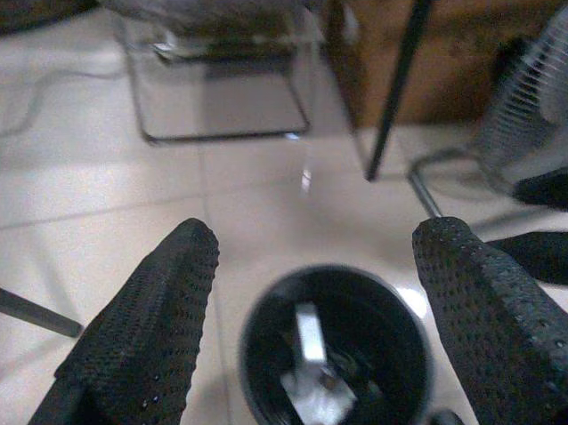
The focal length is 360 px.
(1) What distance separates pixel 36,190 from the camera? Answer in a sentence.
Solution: The range from the camera to pixel 36,190 is 0.912m.
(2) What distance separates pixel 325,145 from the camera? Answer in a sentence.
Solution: The range from the camera to pixel 325,145 is 0.992m.
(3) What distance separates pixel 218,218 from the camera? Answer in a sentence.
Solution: The range from the camera to pixel 218,218 is 0.874m.
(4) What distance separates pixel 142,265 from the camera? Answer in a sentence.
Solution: The range from the camera to pixel 142,265 is 0.081m.
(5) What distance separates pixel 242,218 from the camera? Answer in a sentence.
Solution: The range from the camera to pixel 242,218 is 0.874m.
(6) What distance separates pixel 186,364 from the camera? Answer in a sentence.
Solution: The range from the camera to pixel 186,364 is 0.079m.
